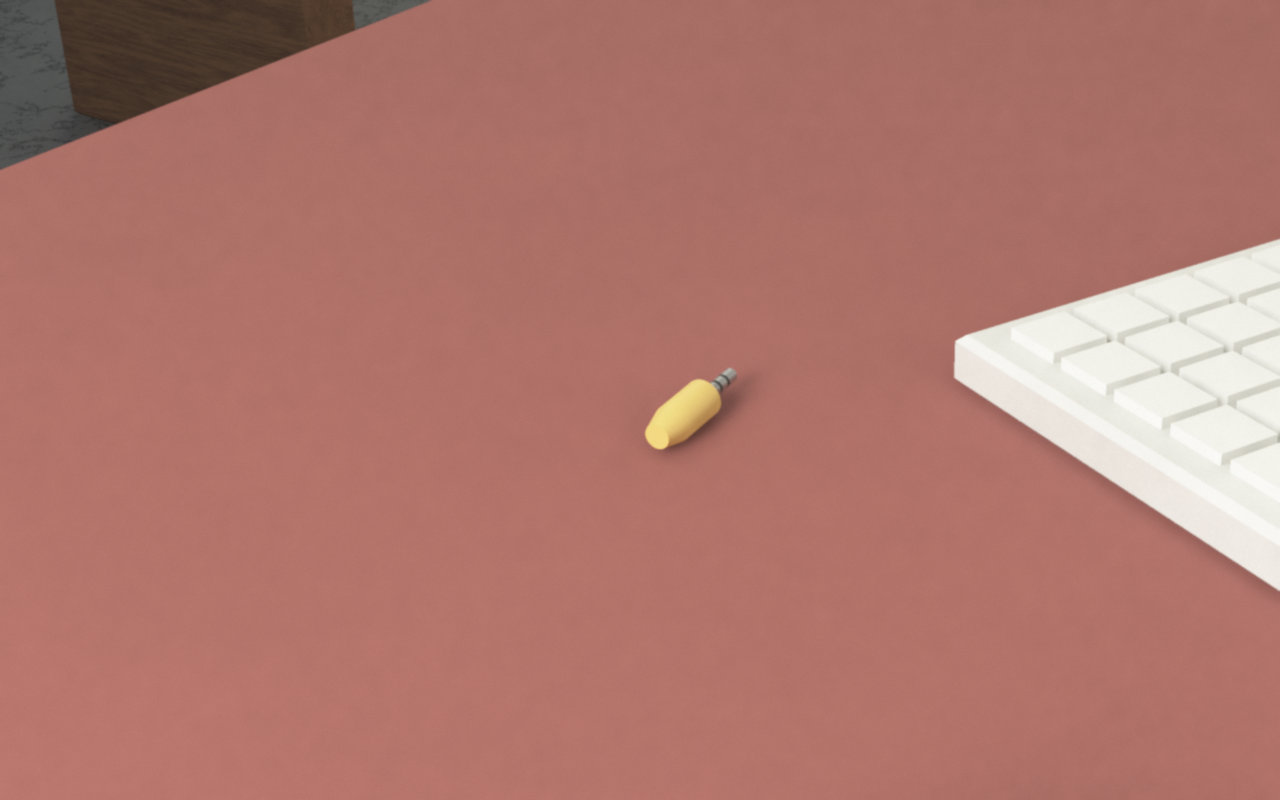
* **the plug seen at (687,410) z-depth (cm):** 50.4
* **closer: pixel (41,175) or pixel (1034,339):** pixel (1034,339)
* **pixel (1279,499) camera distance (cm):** 44.5
